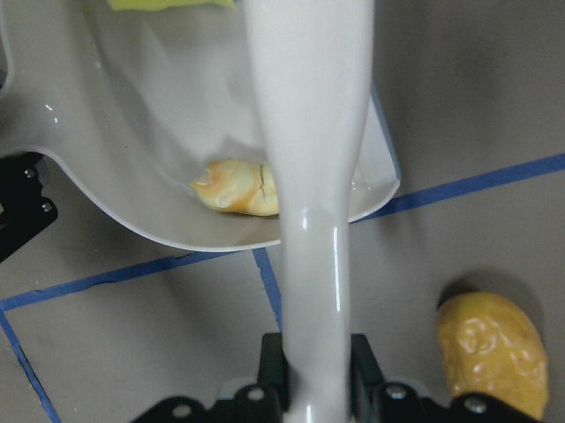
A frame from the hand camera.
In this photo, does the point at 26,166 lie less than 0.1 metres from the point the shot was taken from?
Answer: no
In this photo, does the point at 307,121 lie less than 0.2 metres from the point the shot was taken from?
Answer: yes
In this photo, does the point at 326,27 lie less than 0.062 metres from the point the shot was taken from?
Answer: no
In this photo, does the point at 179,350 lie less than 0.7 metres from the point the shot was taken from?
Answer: yes
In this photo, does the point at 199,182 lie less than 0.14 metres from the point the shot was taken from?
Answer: no
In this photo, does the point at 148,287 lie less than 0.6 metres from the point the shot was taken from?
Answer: yes
